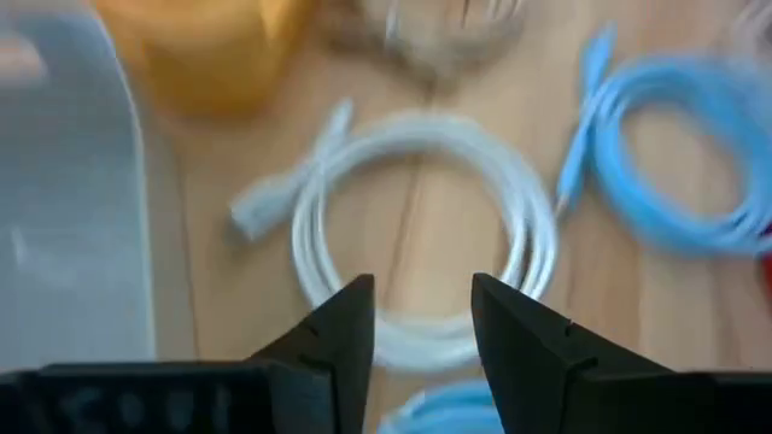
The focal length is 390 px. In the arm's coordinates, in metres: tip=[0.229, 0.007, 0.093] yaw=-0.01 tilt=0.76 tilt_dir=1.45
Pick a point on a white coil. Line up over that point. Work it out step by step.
White coil: pixel (422, 235)
Going straight down, the gripper lands at: (393, 329)
Offset right in the picture ≈ 0.018 m
Offset up in the picture ≈ 0.053 m
Picture right, in the arm's axes = (cos(yaw), sin(yaw)) = (cos(-0.01), sin(-0.01)) = (1.000, -0.010)
Picture up, in the arm's axes = (-sin(yaw), cos(yaw)) = (0.010, 1.000)
Move = offset right × picture right + offset up × picture up = 0.018 × (1.000, -0.010) + 0.053 × (0.010, 1.000) = (0.019, 0.053) m
New position = tip + move = (0.229, 0.007) + (0.019, 0.053) = (0.248, 0.060) m
Distance to move = √(0.019² + 0.053²) = 0.056 m
Lined up before moving (within 0.02 m)? 0.056 ≥ 0.02, so no
